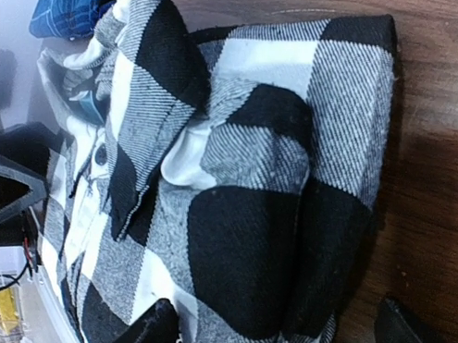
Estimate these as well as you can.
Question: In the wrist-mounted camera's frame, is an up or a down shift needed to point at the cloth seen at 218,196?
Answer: Up.

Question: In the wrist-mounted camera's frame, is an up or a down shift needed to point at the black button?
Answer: Up.

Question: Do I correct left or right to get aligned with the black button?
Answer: Left.

